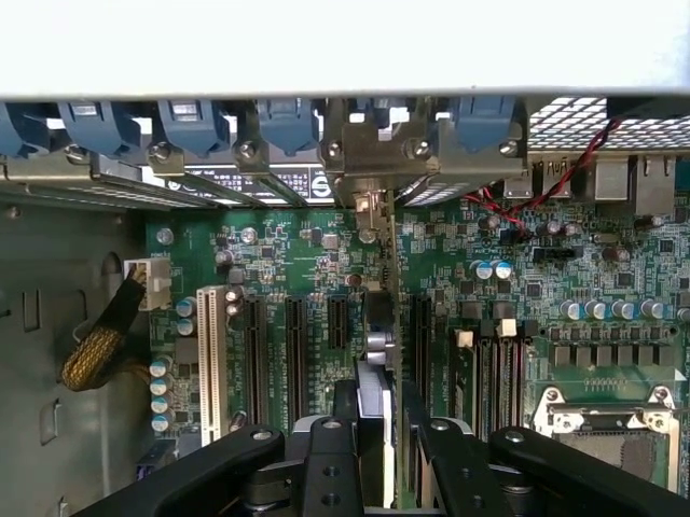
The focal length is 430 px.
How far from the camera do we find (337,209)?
8.23 inches

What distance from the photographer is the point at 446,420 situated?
111mm

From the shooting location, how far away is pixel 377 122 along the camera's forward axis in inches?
3.87

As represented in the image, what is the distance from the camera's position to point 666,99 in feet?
0.224

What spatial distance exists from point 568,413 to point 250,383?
0.523ft

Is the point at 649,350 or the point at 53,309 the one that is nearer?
the point at 53,309

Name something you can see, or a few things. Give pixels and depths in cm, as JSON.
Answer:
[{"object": "motherboard", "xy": [604, 269], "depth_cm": 21.0}, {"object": "gpu", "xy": [381, 355], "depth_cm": 14.8}]

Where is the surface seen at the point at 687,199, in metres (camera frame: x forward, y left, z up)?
(0.208, -0.170, 0.032)

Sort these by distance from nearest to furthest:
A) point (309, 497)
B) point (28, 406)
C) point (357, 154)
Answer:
1. point (309, 497)
2. point (357, 154)
3. point (28, 406)

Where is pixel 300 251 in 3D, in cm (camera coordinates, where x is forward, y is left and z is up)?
(21.0, 2.2, 0.6)

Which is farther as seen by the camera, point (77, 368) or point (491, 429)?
point (491, 429)

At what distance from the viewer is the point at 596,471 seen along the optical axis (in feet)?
0.282

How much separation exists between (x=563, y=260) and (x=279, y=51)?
0.195m

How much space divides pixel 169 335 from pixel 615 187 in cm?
21.7

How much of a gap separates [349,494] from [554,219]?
0.580 ft

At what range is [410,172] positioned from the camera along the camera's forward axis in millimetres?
101

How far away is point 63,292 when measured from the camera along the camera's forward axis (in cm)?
16.1

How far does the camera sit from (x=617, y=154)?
17.5 cm
